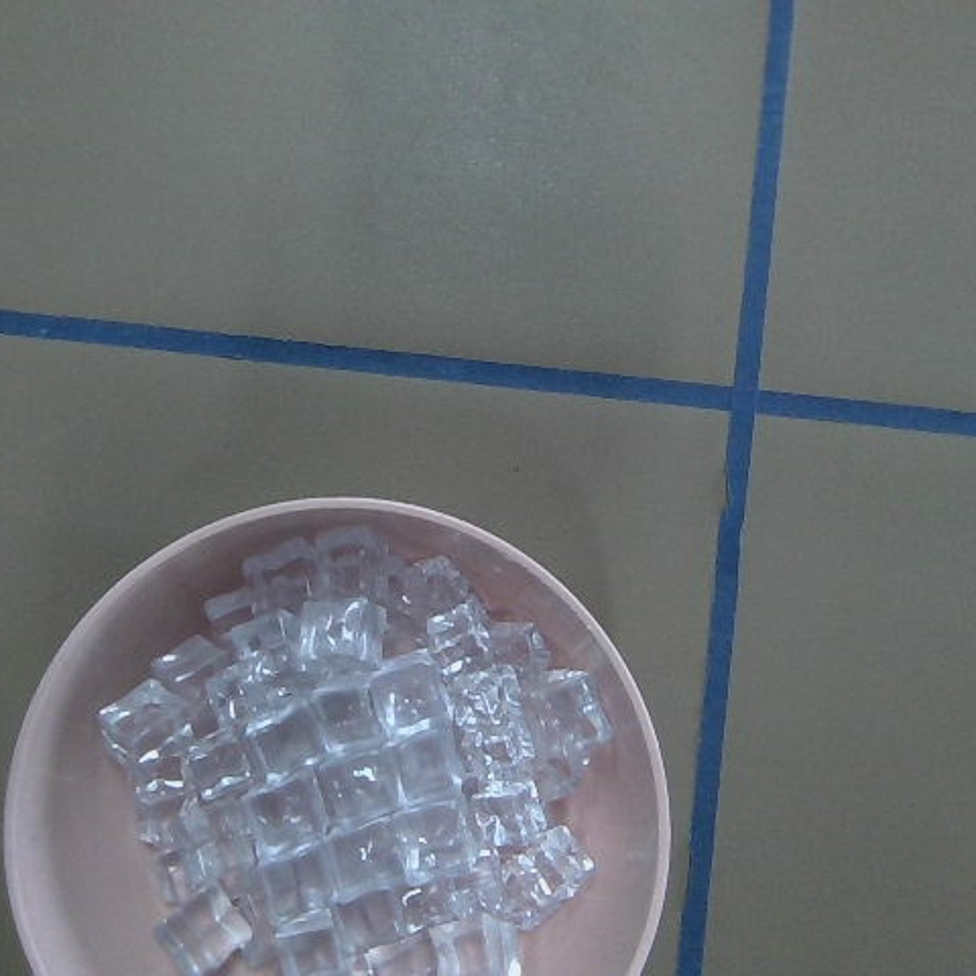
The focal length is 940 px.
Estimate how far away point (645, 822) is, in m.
0.295
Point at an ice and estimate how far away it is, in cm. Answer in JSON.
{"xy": [356, 781], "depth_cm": 32.3}
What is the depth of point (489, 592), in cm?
33.2
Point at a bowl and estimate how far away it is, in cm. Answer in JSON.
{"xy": [82, 883], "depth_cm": 31.4}
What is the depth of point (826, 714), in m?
0.383
